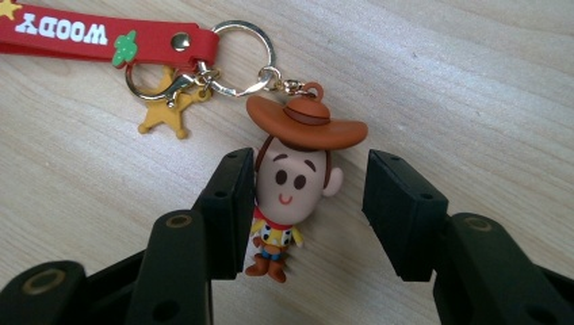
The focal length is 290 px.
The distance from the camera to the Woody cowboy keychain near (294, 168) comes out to 0.10 metres.
